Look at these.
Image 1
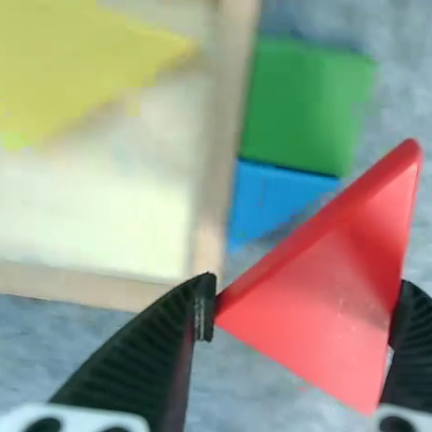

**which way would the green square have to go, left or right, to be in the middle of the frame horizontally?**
Left.

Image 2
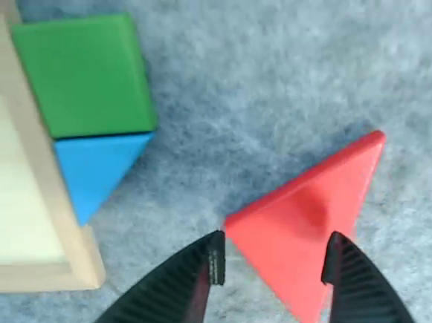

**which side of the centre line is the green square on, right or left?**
Left.

